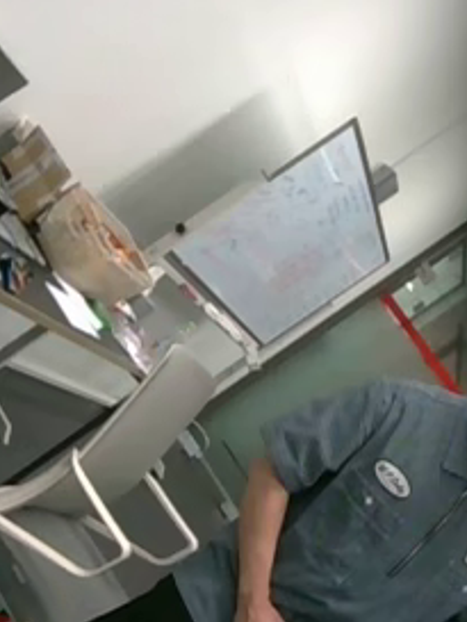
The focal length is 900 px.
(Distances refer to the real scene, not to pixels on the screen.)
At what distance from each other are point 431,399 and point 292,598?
399mm

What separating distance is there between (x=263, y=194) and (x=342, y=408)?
234.6 cm

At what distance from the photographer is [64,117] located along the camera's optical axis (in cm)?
304.2

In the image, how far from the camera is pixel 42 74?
9.313 feet

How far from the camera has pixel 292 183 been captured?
12.487ft

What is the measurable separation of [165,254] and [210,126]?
52.4cm

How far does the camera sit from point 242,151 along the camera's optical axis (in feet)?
12.67

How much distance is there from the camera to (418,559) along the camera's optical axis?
1393mm

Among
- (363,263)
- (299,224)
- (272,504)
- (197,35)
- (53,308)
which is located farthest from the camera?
(363,263)

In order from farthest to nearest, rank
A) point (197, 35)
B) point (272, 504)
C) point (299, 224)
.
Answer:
point (299, 224) > point (197, 35) > point (272, 504)

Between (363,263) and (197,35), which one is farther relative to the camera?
(363,263)

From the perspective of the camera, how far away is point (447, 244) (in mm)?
6251

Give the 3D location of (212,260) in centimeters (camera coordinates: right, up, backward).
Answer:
(-8.1, 20.8, -394.3)

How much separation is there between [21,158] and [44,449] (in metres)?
1.44

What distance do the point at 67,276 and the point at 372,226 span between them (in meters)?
2.29

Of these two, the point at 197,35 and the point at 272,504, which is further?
the point at 197,35

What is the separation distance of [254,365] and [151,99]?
8.056ft

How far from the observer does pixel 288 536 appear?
4.744 ft

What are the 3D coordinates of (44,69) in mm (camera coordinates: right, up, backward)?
(-555, 713, -2828)

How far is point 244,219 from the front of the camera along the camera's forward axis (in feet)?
12.59

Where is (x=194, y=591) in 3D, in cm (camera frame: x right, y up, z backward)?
(-6.5, -47.1, -147.7)

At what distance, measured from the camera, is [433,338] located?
613.5cm

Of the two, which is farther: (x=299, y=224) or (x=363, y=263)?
(x=363, y=263)
